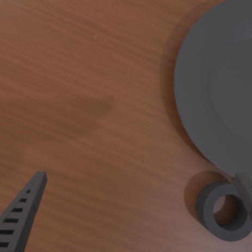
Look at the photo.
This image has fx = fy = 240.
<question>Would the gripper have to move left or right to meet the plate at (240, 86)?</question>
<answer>Right.</answer>
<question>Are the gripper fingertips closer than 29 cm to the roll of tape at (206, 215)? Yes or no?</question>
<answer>Yes.</answer>
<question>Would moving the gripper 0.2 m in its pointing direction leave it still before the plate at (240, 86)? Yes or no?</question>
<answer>No.</answer>
